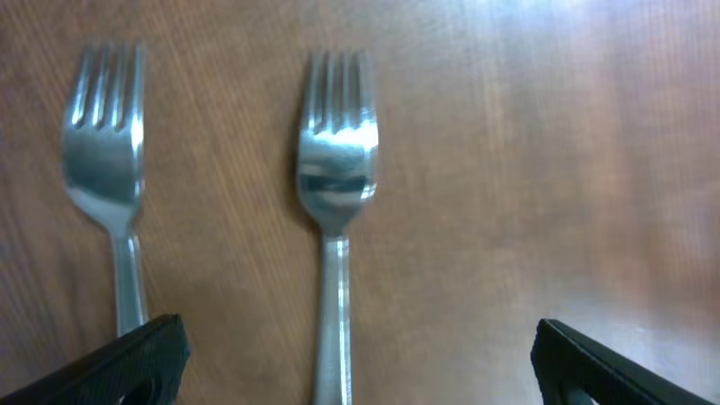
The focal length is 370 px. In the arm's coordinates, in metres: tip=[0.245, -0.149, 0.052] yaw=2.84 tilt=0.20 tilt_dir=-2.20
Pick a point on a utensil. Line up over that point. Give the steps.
Utensil: at (101, 122)
Where the gripper would land: (347, 246)
Error right in the image ~ -0.090 m
Error up in the image ~ 0.053 m
Image right, in the arm's axes = (cos(yaw), sin(yaw)) = (cos(2.84), sin(2.84)) = (-0.955, 0.297)
Image up, in the arm's axes = (-sin(yaw), cos(yaw)) = (-0.297, -0.955)
Move = error right * image right + error up * image up = -0.090 * (-0.955, 0.297) + 0.053 * (-0.297, -0.955) = (0.070, -0.077) m
New position = tip + move = (0.245, -0.149) + (0.070, -0.077) = (0.315, -0.226) m
Distance to move = sqrt(0.070**2 + (-0.077)**2) = 0.104 m
Lined up already (within 0.02 m)? 0.104 >= 0.02, so no
